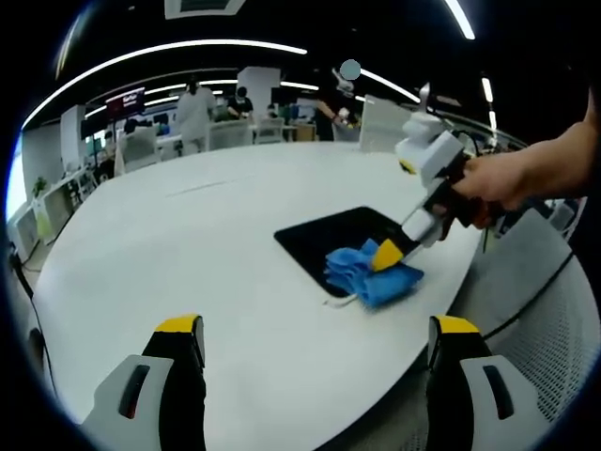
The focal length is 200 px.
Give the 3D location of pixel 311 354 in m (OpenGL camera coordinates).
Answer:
(0.000, -0.117, -0.159)

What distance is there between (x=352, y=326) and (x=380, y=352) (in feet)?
0.140

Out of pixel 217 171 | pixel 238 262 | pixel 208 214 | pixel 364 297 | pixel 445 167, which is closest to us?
pixel 445 167

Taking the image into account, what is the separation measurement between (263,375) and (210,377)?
4.9 centimetres

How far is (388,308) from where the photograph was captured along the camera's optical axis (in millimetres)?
210

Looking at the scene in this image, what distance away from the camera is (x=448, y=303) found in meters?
0.211

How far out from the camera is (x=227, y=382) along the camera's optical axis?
0.123 meters

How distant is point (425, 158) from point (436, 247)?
0.721ft

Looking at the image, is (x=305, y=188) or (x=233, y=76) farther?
(x=233, y=76)

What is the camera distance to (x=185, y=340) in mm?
70

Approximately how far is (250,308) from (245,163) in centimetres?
64.0

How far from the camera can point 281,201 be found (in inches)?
17.03

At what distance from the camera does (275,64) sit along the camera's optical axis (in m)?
4.283

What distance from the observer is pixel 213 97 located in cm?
185.2

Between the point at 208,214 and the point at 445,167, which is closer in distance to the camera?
the point at 445,167

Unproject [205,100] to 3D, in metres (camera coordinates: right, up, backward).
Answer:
(-1.248, 1.523, -1.743)

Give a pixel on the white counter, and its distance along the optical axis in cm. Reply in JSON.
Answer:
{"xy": [188, 244], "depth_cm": 27.8}

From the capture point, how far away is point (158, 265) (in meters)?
0.228
